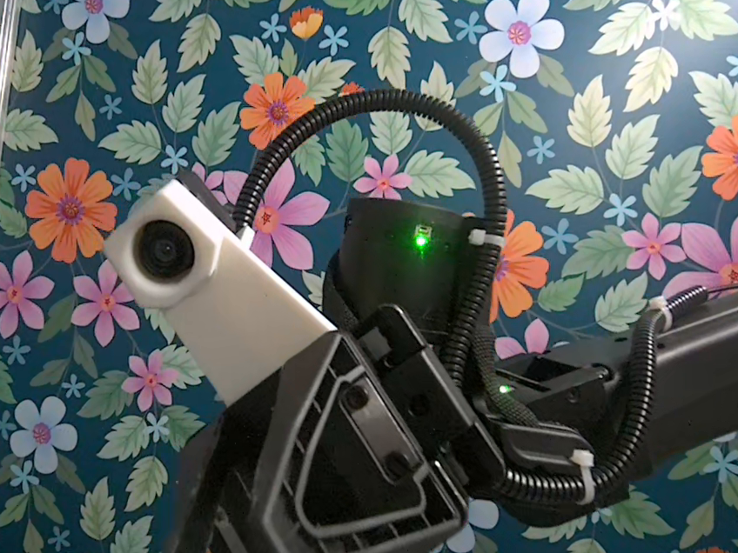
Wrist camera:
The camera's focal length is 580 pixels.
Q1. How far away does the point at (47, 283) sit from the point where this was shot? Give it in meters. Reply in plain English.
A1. 0.668 m or so.

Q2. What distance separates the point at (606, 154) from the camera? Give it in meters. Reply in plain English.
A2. The camera is 0.701 m from the point at (606, 154).

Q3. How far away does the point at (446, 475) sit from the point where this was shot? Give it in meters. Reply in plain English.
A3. Maybe 0.190 m.

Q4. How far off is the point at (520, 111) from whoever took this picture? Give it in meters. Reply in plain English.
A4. It's about 0.697 m away.

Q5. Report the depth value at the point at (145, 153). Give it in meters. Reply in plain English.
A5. I'd estimate 0.676 m.

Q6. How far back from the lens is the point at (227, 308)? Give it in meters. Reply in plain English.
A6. Roughly 0.200 m from the viewpoint.

